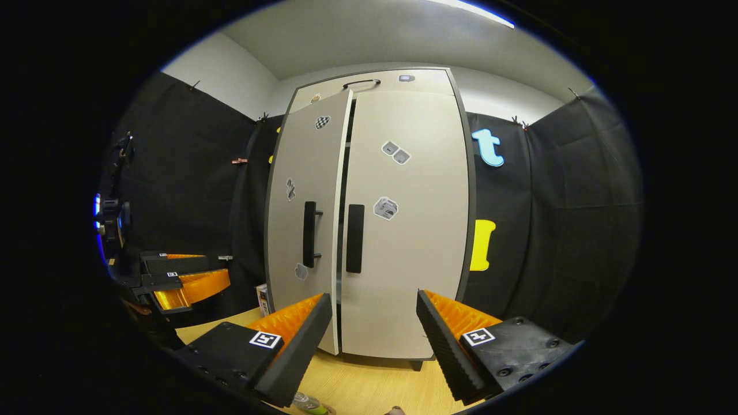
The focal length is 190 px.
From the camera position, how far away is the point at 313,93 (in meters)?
0.487

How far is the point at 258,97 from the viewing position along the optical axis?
1.186 meters

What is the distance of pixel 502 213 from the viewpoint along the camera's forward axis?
82.0 cm

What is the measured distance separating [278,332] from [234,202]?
45.26 inches

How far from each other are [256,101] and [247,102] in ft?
0.454

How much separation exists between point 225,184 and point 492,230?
1.555 meters

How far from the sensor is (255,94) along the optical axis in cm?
113.0

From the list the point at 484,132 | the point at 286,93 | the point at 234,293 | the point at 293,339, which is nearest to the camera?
the point at 293,339

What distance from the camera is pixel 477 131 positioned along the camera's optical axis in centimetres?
89.0

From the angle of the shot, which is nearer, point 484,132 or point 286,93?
point 484,132

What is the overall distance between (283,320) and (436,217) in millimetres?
306

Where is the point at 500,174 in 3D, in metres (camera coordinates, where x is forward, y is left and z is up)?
(0.831, -0.729, 0.241)

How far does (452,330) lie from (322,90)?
2.325 ft

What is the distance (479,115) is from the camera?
906 millimetres

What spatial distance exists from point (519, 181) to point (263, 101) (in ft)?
7.283

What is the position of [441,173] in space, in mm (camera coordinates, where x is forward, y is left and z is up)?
(330, -138, 84)

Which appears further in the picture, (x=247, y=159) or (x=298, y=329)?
(x=247, y=159)

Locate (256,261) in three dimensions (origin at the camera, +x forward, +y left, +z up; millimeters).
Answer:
(911, 676, -333)

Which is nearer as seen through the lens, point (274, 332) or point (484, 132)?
point (274, 332)

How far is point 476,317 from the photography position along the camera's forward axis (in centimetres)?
8.2

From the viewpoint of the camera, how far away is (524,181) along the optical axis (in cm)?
78.1

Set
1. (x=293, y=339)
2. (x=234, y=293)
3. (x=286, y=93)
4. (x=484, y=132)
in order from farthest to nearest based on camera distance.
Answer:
1. (x=286, y=93)
2. (x=484, y=132)
3. (x=234, y=293)
4. (x=293, y=339)

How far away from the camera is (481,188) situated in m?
0.860
